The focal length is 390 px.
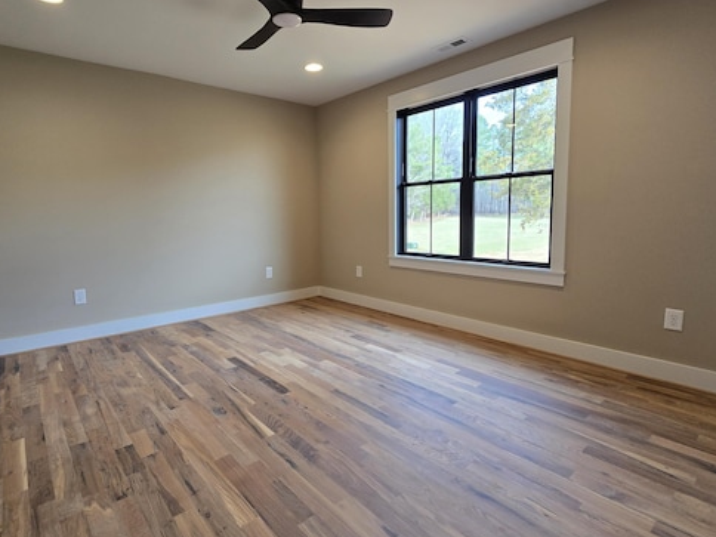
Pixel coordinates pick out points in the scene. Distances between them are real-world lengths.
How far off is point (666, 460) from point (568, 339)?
130 centimetres

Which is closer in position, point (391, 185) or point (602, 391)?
point (602, 391)

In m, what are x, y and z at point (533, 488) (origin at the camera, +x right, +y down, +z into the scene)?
(0.69, 0.88, 1.66)

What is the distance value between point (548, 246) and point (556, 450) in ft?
5.63

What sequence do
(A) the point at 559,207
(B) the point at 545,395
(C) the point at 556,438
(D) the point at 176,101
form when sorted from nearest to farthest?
(C) the point at 556,438, (B) the point at 545,395, (A) the point at 559,207, (D) the point at 176,101

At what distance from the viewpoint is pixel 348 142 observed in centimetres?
462

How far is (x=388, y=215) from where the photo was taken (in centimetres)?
430

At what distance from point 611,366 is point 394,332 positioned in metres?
1.62

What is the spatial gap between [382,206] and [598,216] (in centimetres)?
205

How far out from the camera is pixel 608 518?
1526mm

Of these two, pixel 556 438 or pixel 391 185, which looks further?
pixel 391 185

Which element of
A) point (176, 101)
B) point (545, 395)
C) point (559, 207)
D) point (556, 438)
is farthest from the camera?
point (176, 101)

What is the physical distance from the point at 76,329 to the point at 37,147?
5.23 ft

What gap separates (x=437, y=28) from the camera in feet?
9.77

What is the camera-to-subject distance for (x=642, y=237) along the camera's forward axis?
2.74 meters

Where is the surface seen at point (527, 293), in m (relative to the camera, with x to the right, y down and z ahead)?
(1.34, 0.20, 3.32)

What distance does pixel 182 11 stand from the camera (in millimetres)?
2456

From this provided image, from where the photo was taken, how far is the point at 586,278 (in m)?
3.00

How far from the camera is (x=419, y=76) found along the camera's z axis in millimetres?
3834

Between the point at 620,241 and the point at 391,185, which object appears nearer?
the point at 620,241

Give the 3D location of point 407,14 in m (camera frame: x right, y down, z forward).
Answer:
(0.33, -1.77, 2.72)

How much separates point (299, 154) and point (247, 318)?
217cm

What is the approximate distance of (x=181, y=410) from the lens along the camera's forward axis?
2165mm
